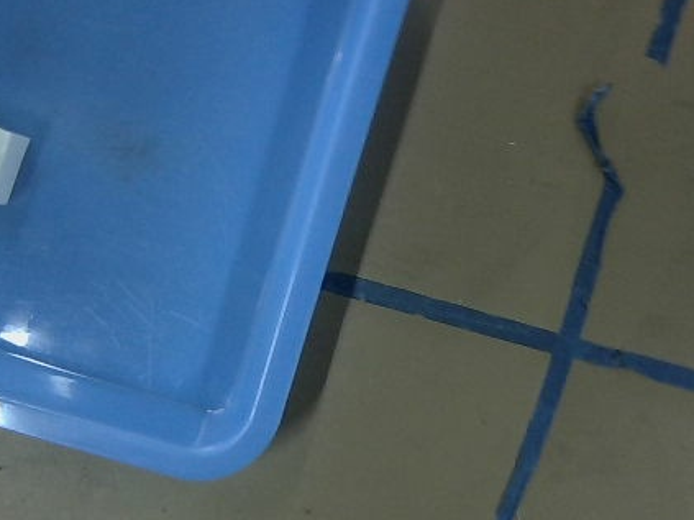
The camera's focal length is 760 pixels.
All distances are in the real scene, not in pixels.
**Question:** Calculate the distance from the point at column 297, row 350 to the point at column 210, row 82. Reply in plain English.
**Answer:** Around 127 millimeters.

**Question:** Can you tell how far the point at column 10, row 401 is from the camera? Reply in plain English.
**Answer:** 330 millimeters from the camera.

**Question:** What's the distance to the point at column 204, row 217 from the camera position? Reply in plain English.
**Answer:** 348 millimeters.

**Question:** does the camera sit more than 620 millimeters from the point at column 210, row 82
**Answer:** No.

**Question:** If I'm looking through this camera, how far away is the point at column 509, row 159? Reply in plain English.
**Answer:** The depth is 343 millimeters.

